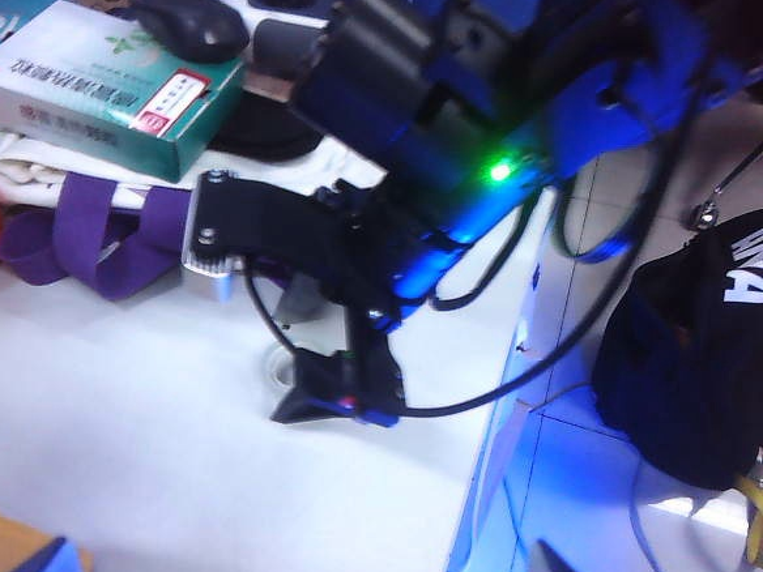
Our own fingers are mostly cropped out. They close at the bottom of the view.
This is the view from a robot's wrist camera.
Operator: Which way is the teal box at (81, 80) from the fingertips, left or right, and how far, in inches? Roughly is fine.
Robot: 7 in left
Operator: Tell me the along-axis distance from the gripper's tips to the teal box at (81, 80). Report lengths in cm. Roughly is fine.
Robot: 35 cm
